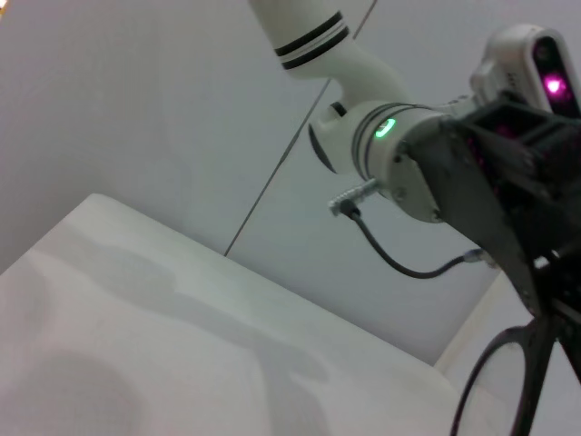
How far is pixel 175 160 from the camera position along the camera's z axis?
0.699 meters

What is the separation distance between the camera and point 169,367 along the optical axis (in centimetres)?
41.0

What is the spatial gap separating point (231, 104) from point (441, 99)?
0.896 ft

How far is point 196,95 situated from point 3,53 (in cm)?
22.2

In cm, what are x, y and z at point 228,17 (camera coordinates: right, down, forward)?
(-8.1, -24.0, 65.8)

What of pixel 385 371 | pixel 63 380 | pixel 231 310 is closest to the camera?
pixel 63 380

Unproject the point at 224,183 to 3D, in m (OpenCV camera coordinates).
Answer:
(-0.094, -0.048, 0.716)

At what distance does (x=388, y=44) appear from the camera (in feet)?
2.267

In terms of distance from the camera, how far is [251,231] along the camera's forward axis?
0.738 metres

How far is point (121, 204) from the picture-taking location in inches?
27.33

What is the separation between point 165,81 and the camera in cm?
67.0

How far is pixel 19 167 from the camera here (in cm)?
67.5

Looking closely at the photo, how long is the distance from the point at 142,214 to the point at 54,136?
0.139 m

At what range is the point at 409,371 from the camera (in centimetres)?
74.9

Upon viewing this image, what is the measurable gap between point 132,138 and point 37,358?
39.6 centimetres

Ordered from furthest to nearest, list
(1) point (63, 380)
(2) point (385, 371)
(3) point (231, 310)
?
(2) point (385, 371) → (3) point (231, 310) → (1) point (63, 380)

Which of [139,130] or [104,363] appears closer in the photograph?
[104,363]

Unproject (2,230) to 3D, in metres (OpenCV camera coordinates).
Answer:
(-0.367, 0.013, 0.693)

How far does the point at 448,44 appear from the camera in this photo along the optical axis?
2.299 ft

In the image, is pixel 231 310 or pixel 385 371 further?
pixel 385 371

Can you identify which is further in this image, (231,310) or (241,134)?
(241,134)

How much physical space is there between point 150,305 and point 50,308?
106mm

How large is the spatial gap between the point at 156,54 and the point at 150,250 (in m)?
0.236
